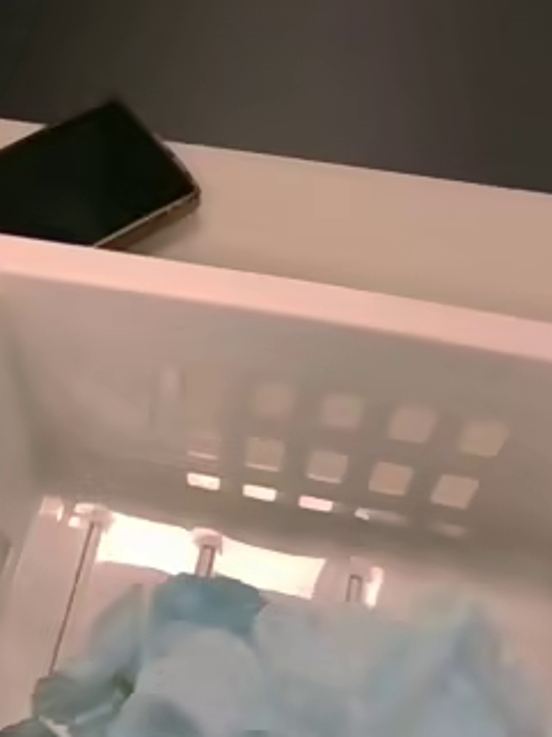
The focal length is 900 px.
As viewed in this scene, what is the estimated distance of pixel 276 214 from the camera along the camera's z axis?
1.527 feet

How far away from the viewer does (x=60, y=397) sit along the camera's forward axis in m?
0.340

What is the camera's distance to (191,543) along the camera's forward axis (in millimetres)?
368

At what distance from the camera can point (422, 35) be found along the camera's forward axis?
1.584 m

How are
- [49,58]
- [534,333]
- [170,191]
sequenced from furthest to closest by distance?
[49,58] > [170,191] > [534,333]

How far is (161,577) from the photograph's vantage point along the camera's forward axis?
0.359 meters

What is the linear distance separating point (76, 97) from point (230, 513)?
4.129ft

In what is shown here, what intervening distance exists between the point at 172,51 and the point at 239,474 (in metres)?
1.318

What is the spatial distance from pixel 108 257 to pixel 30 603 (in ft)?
0.486

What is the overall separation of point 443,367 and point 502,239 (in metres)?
0.188

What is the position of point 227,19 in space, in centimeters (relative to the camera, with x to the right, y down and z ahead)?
(-8.6, -59.5, 157.9)

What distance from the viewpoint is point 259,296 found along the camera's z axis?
0.960ft

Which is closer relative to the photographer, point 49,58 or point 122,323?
point 122,323

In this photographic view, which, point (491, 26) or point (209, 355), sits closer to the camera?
point (209, 355)

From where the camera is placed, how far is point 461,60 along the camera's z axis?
5.120 ft

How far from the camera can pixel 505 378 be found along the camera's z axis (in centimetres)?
29.7

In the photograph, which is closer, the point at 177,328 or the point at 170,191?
the point at 177,328

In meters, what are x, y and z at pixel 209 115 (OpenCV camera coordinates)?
(-0.110, -0.405, 1.475)

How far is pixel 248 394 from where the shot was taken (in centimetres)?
32.3

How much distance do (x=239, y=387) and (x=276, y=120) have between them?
1223mm

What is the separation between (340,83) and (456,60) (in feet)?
0.663

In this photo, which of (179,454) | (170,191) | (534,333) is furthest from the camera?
(170,191)

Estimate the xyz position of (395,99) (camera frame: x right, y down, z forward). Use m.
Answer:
(0.187, -0.431, 1.509)
